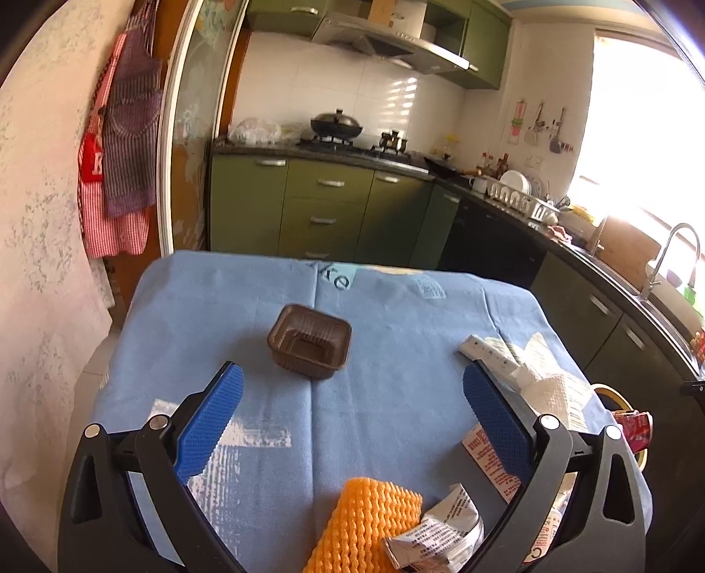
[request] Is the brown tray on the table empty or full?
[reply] It is empty.
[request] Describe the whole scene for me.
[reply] A gripper with blue pads reaches over a table covered in blue cloth, in a kitchen with green cabinets. A small brown tray sits on the table, with an orange bumpy item and some crumpled wrappers nearer the gripper. Behind it are a stove with a covered pan, a dish rack and a bright window.
[request] How much distance separates the camera from the brown plastic tray at [310, 341] (centimeters)?
[reply] 27.2
[request] Which is at a greater distance from the camera, point [444, 242] or point [143, 173]?
[reply] point [444, 242]
[request] Which is nearer to us in this shot, point [483, 302] or the blue tablecloth at [396, 396]?
[reply] blue tablecloth at [396, 396]
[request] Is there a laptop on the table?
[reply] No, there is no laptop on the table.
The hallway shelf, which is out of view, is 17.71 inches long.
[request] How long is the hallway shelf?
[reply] 17.71 inches
[request] How far does point [227, 113] lie from the point of view of this shot (centimeters)?
[reply] 128.2
